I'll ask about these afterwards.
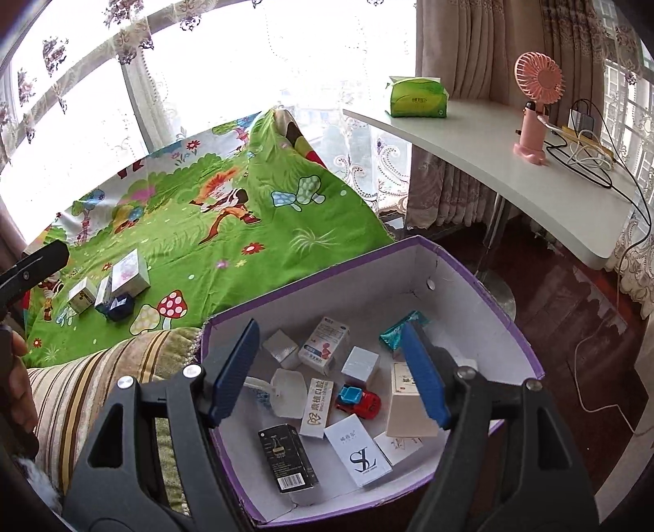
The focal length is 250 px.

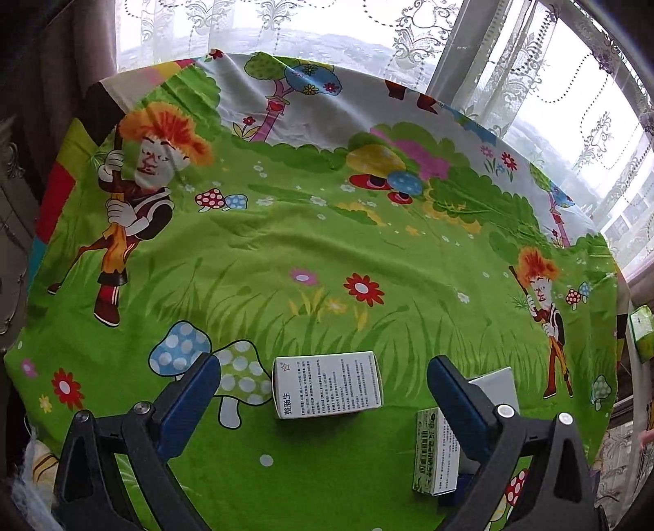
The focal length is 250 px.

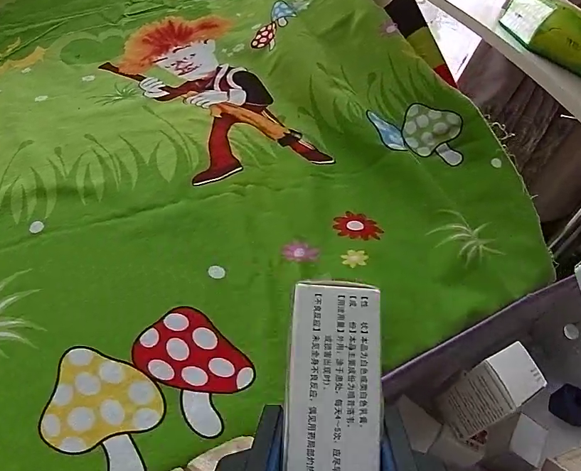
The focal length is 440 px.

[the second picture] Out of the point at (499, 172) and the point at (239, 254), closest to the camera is the point at (239, 254).
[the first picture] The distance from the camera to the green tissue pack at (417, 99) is 44 centimetres.
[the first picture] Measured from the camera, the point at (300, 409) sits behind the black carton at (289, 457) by 7 centimetres.
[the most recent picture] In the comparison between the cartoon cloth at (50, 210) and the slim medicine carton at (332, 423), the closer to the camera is the slim medicine carton.
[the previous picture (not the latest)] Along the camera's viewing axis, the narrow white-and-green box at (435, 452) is 14 centimetres out.
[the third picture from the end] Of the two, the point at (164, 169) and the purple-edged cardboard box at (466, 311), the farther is the point at (164, 169).
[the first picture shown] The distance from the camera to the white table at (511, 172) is 26 centimetres.
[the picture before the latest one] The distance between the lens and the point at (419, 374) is 21 centimetres.
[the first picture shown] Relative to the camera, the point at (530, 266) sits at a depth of 104 centimetres.
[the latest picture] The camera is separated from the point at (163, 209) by 28 centimetres.
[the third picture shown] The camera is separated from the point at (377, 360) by 11 centimetres.
